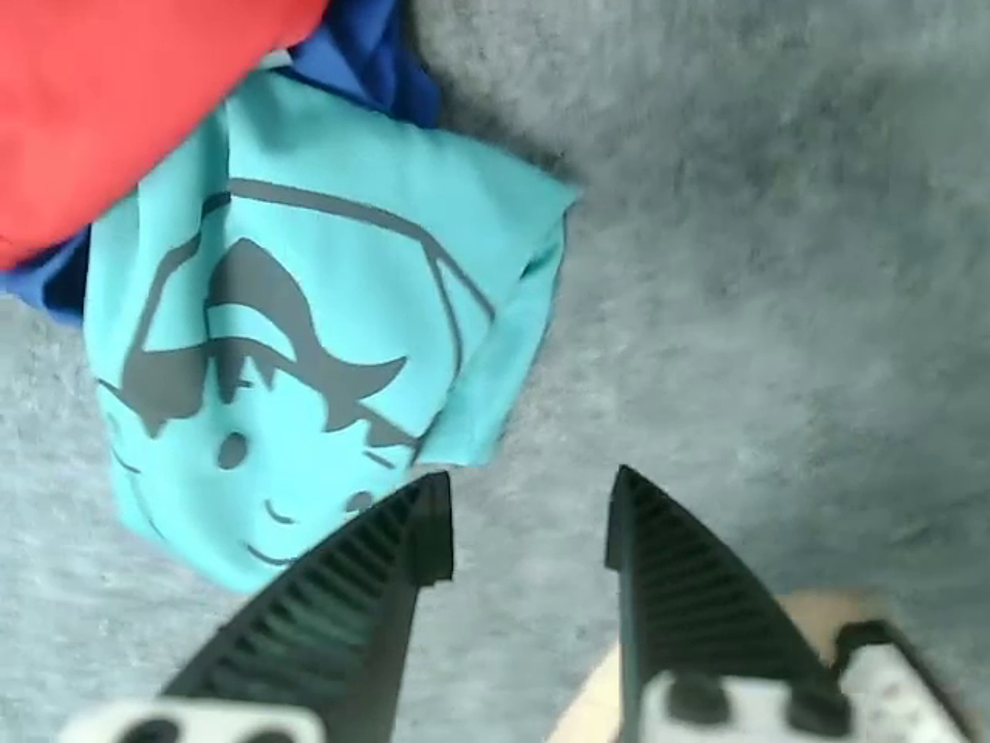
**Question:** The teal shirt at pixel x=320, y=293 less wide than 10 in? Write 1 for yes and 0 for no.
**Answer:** 1

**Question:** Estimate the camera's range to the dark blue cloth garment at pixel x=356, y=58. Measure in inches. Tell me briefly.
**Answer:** About 7.4 in.

